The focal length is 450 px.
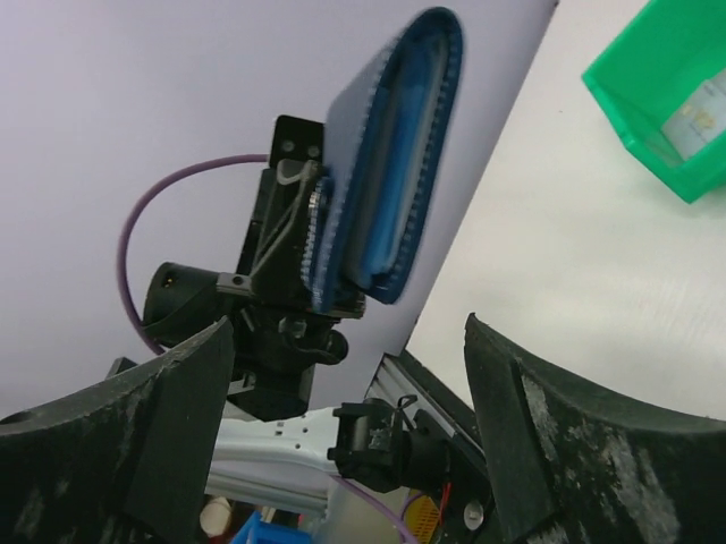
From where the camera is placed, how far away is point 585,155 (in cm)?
52.6

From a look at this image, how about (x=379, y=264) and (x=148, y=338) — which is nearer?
(x=379, y=264)

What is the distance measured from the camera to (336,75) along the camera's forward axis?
71.0cm

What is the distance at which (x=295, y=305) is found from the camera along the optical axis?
23.5 cm

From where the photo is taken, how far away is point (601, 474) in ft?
0.212

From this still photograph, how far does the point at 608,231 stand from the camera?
0.452 m

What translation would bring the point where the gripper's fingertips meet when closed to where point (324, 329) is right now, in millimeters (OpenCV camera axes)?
(-21, 17, 148)

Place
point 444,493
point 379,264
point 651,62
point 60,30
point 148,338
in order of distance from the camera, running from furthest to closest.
point 60,30 → point 444,493 → point 651,62 → point 148,338 → point 379,264

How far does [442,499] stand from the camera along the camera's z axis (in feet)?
1.672

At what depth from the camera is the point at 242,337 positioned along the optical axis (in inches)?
12.54

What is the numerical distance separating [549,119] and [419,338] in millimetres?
380

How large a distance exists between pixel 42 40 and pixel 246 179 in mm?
318

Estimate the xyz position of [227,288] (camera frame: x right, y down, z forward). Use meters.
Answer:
(-0.073, 0.007, 0.235)

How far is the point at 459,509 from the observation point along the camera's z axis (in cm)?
48.7

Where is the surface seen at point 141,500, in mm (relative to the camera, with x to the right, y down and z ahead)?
(-45, 45, 88)

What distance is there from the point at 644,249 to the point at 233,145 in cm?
56.8

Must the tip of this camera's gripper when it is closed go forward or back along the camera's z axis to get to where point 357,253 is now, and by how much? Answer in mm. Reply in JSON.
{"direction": "back", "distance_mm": 21}

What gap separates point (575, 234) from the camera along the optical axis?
0.493 m

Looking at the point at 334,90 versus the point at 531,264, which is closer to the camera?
the point at 531,264

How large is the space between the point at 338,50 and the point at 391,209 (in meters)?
0.677

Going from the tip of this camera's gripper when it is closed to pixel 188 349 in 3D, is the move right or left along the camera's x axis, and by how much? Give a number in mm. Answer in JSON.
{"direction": "left", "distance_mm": 41}

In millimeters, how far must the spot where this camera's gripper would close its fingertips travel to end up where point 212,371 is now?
44

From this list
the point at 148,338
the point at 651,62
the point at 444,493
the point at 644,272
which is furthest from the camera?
the point at 444,493

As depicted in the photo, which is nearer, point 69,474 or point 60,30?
point 69,474

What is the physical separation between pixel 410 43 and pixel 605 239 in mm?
412

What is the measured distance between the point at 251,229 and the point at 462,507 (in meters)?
0.398

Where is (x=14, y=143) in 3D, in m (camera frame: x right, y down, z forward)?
(-0.485, -0.181, 0.606)
